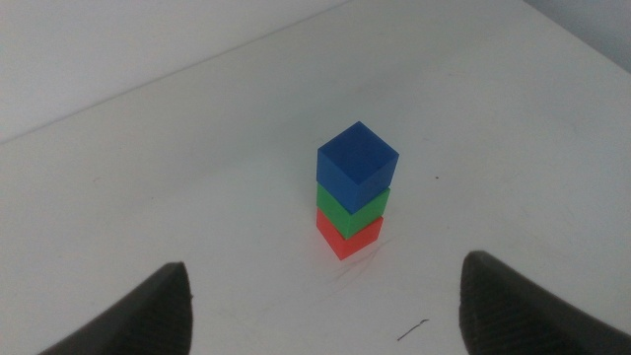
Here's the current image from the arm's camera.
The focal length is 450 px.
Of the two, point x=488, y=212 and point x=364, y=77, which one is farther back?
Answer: point x=364, y=77
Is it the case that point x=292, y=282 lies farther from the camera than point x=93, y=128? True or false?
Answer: false
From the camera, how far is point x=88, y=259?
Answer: 49.5 centimetres
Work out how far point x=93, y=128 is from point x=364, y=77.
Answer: 38.1 centimetres
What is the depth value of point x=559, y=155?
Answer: 56.7 centimetres
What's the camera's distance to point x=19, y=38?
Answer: 49.8 centimetres
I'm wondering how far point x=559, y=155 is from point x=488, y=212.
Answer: 13.4 centimetres
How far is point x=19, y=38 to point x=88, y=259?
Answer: 25.8 centimetres
